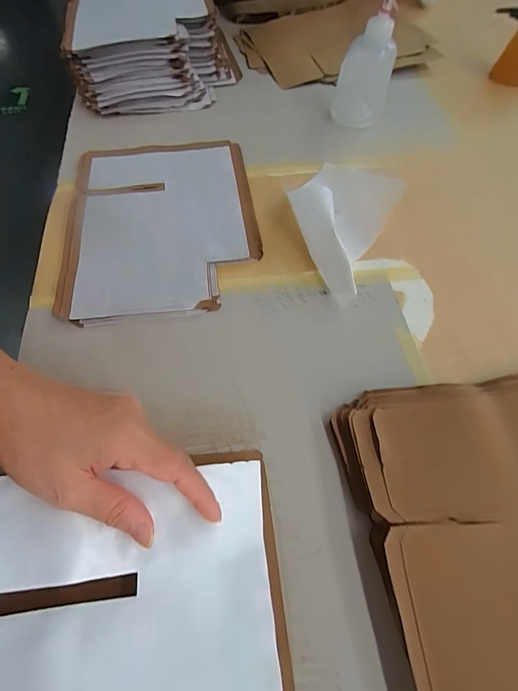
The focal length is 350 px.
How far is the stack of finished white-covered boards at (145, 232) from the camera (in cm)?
39.9
